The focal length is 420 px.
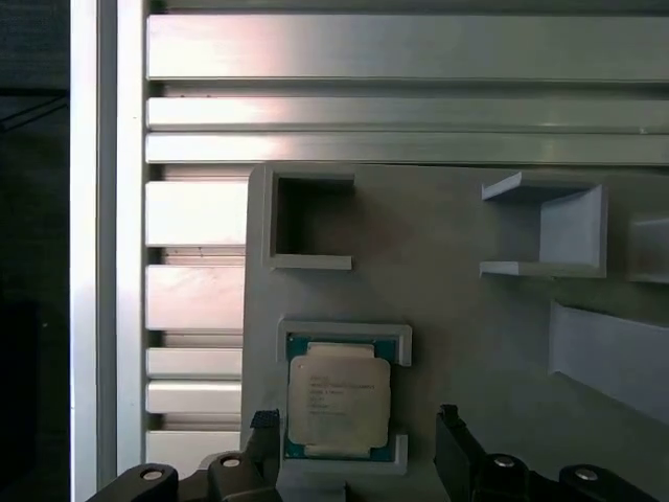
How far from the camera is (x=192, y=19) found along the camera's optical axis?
19.6cm

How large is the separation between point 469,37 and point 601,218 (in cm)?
10.6

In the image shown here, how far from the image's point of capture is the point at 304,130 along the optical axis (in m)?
0.198

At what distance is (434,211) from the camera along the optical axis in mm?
189

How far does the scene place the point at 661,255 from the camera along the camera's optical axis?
0.173 m

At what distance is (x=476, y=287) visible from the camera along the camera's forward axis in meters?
0.189

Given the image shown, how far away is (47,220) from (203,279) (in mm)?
1091

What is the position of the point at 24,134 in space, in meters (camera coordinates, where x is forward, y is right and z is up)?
(1.054, -0.791, 0.311)

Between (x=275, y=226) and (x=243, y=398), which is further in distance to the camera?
(x=243, y=398)

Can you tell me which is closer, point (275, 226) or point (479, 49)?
point (275, 226)

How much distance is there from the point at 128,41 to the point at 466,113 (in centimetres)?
16.5

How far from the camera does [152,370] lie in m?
0.197

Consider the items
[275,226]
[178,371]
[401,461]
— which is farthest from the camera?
[178,371]

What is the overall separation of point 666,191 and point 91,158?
27.0 cm

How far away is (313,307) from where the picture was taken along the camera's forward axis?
18.9cm

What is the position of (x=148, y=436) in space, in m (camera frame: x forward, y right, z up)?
(0.198, -0.088, -0.087)

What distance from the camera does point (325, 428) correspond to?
0.577 ft

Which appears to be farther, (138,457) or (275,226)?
(138,457)

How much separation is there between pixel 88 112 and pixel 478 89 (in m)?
0.186

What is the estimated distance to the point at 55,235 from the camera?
3.450ft

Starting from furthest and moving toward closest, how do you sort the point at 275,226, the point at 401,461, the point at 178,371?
the point at 178,371 > the point at 401,461 > the point at 275,226

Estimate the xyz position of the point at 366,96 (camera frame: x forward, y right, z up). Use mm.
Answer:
(198, 16, 76)

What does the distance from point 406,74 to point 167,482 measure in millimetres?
186
